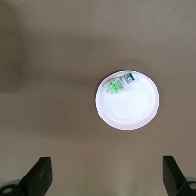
Operator: Grasp planning: width of the pink plate at <127, 100>?
Robot: about 18.5 centimeters
Operator: In this picture, how far from the camera is the pink plate at <127, 100>?
Robot: about 55.9 centimeters
